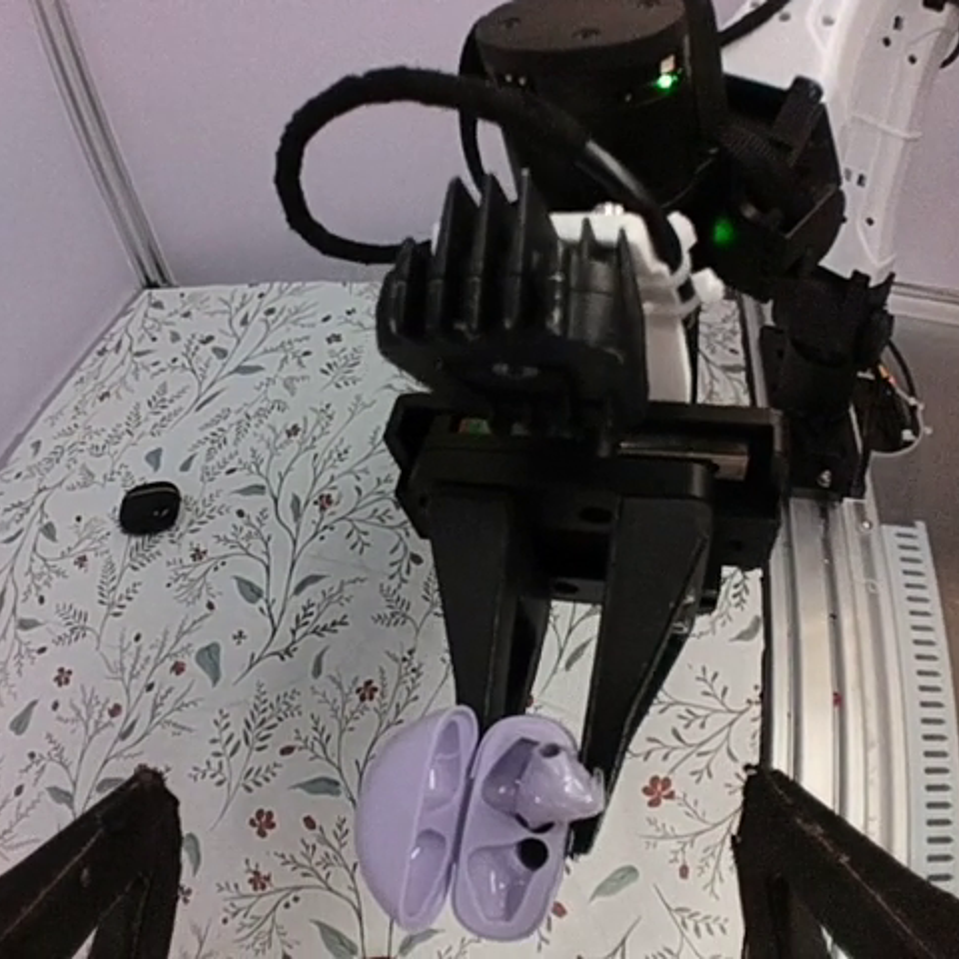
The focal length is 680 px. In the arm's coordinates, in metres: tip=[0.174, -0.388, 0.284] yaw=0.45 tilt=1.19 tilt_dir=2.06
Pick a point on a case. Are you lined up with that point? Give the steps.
Case: pixel (462, 820)
Where the gripper would land, going straight down: (475, 856)
Offset right in the picture: about -0.003 m
Offset up in the picture: about 0.007 m
Picture right, in the arm's axes = (cos(yaw), sin(yaw)) = (cos(0.45), sin(0.45)) = (0.900, 0.435)
Picture up, in the arm's axes = (-sin(yaw), cos(yaw)) = (-0.435, 0.900)
Move = offset right * picture right + offset up * picture up = -0.003 * (0.900, 0.435) + 0.007 * (-0.435, 0.900) = (-0.006, 0.005) m
Goal = tip + move = (0.174, -0.388) + (-0.006, 0.005) = (0.168, -0.383) m
Length of the move = sqrt((-0.006)^2 + 0.005^2) = 0.008 m
Lined up (within 0.02 m)? 0.008 < 0.02, so yes
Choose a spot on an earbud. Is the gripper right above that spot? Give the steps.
Earbud: pixel (552, 790)
Where the gripper would land, going straight down: (475, 856)
Offset right in the picture: about 0.015 m
Offset up in the picture: about 0.011 m
Picture right, in the arm's axes = (cos(yaw), sin(yaw)) = (cos(0.45), sin(0.45)) = (0.900, 0.435)
Picture up, in the arm's axes = (-sin(yaw), cos(yaw)) = (-0.435, 0.900)
Move = offset right * picture right + offset up * picture up = 0.015 * (0.900, 0.435) + 0.011 * (-0.435, 0.900) = (0.009, 0.016) m
Goal = tip + move = (0.174, -0.388) + (0.009, 0.016) = (0.183, -0.372) m
Length of the move = sqrt(0.009^2 + 0.016^2) = 0.018 m
Lined up (within 0.02 m)? 0.018 < 0.02, so yes
